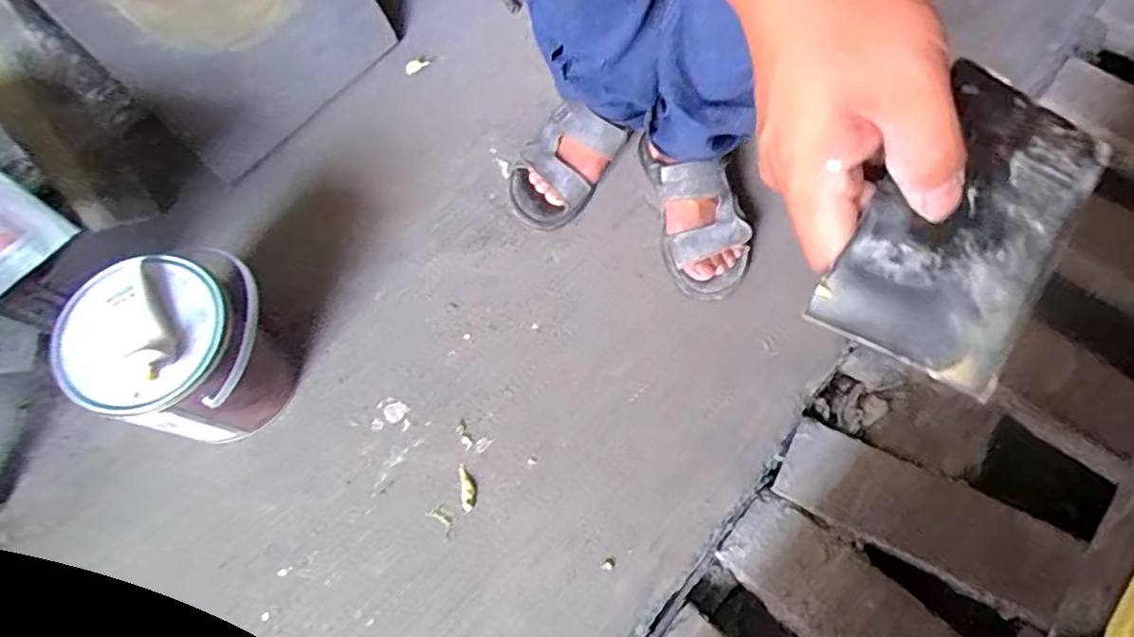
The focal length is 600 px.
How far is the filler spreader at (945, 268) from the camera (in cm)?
23.7
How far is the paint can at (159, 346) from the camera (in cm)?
62.0
